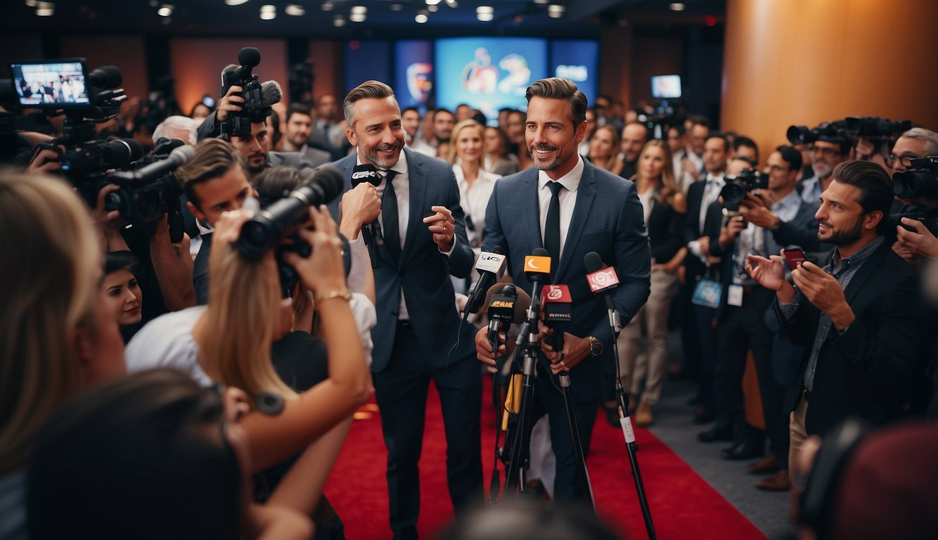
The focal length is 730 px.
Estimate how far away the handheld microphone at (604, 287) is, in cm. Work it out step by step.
Edges: (589, 252), (620, 331)
Physical span across the view: about 25.9 cm
Span in pixels = sqrt((620 - 589)^2 + (331 - 252)^2) = 85 px
Depth = focal length * physical span / span in pixels = 730 * 25.9 / 85 = 222.4 cm
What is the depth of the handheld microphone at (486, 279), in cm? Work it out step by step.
Edges: (500, 246), (463, 319)
Physical span across the view: about 24.4 cm
Span in pixels = sqrt((500 - 463)^2 + (319 - 246)^2) = 82 px
Depth = focal length * physical span / span in pixels = 730 * 24.4 / 82 = 217.2 cm
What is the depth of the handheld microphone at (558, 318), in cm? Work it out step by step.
Edges: (556, 284), (556, 351)
Physical span across the view: about 19.9 cm
Span in pixels = 351 - 284 = 67 px
Depth = focal length * physical span / span in pixels = 730 * 19.9 / 67 = 216.8 cm
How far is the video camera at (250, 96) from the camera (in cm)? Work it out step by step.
Edges: (246, 47), (244, 138)
Physical span across the view: about 33.5 cm
Span in pixels = sqrt((246 - 244)^2 + (138 - 47)^2) = 91 px
Depth = focal length * physical span / span in pixels = 730 * 33.5 / 91 = 268.7 cm
